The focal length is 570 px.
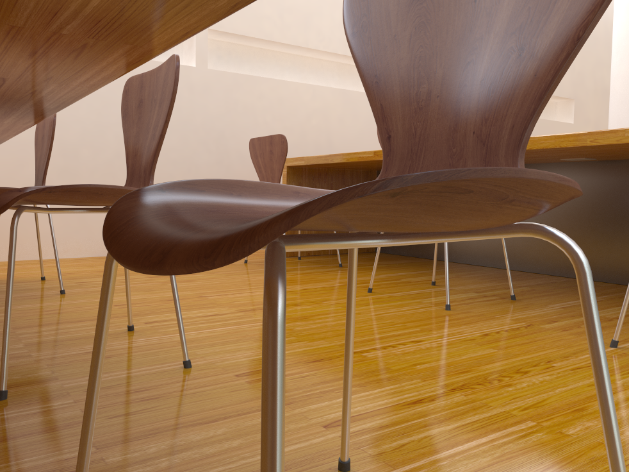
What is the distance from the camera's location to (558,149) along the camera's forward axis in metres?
2.03

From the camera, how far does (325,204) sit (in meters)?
0.29

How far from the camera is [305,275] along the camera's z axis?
8.94 ft

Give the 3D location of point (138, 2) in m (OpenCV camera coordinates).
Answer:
(-0.16, -0.22, 0.53)

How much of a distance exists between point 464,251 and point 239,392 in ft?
7.88

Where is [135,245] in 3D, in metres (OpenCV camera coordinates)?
(-0.13, 0.01, 0.41)

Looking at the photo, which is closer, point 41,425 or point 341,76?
point 41,425

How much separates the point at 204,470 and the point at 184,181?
42cm

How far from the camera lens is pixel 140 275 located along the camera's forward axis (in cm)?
266

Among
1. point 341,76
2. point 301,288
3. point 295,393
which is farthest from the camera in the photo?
point 341,76

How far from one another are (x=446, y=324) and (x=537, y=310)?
0.43 meters

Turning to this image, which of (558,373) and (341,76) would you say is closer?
(558,373)

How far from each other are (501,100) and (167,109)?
0.88 m

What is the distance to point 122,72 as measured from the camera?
2.76 ft

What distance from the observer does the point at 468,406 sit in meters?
1.04

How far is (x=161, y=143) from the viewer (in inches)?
49.9

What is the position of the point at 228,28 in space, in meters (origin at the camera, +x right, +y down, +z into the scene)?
(-0.57, -1.39, 3.82)

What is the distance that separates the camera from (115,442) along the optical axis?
87 centimetres

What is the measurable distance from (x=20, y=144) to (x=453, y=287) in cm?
245

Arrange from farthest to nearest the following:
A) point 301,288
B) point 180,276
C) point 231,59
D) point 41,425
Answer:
point 231,59 > point 180,276 > point 301,288 > point 41,425

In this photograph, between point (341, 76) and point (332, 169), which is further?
point (341, 76)

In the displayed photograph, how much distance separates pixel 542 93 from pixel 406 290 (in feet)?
6.18

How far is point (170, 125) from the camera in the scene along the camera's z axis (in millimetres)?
3631
